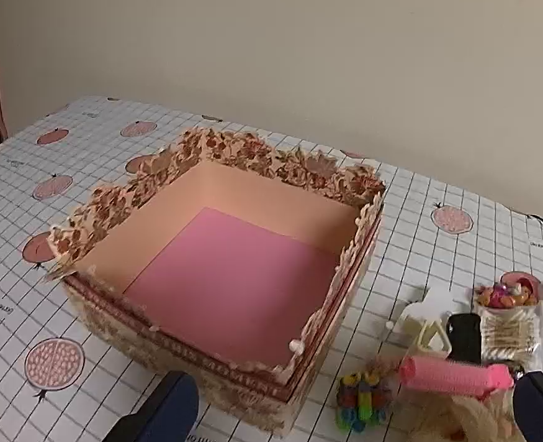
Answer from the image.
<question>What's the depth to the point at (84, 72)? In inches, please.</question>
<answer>36.3in.</answer>
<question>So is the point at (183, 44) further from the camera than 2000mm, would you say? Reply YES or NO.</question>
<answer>NO.</answer>
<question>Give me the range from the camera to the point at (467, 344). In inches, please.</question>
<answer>11.8in.</answer>
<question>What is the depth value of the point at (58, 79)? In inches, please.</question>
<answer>39.2in.</answer>
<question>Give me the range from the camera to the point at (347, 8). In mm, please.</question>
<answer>551mm.</answer>
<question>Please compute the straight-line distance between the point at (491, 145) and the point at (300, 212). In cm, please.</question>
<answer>36.0cm.</answer>
